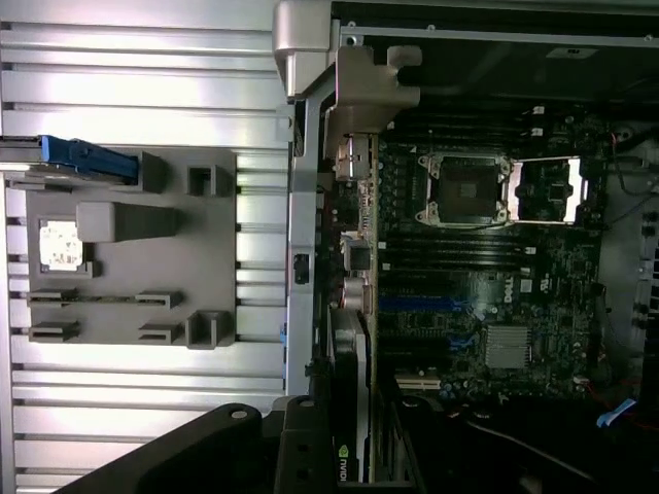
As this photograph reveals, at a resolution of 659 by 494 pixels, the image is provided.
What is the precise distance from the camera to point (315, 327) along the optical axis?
277 millimetres

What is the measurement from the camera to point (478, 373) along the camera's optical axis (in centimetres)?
42.6

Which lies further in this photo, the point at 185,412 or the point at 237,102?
the point at 185,412

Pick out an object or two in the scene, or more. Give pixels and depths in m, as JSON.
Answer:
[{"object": "gpu", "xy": [350, 413], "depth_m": 0.135}]

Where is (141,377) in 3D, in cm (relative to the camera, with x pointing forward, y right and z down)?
(44.8, -20.8, 14.0)

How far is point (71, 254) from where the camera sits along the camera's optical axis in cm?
41.2

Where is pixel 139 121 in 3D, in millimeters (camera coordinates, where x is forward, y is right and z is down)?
(423, -199, -137)

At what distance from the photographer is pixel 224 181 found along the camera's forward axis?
0.410 m

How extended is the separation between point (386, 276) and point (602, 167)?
0.247 metres

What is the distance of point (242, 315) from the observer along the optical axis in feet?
1.446

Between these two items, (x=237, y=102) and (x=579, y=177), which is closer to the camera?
(x=579, y=177)

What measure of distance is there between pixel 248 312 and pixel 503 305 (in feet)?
0.882

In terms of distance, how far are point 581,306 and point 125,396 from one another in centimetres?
50.5

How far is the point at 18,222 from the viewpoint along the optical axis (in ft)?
1.430

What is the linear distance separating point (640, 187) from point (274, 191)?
1.262 ft

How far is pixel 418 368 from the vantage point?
0.423m

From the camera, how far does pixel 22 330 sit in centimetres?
44.9

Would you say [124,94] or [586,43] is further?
[124,94]
